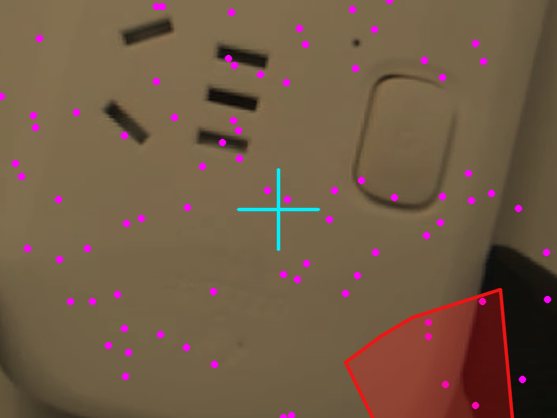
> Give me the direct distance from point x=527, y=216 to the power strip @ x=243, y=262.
2.5 inches
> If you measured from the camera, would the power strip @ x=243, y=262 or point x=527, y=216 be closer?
The power strip @ x=243, y=262
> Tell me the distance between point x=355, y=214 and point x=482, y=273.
0.8 inches
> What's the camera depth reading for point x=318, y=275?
4.3 inches
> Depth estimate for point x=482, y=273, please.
4.5 inches
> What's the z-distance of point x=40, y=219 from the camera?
4.2 inches
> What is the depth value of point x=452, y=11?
4.3 inches
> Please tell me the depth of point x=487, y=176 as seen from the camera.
4.4 inches
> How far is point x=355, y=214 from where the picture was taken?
4.3 inches
